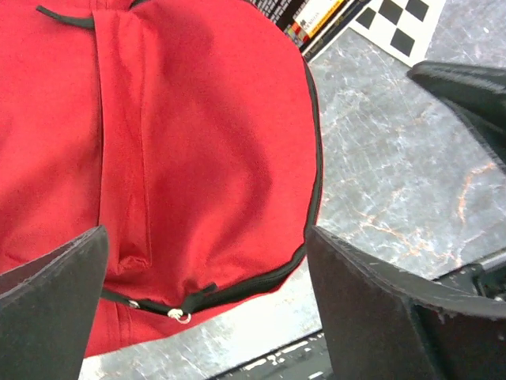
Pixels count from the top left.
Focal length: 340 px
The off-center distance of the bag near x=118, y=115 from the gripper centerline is 7.6 centimetres left.
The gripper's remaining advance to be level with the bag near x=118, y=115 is 15.6 centimetres.
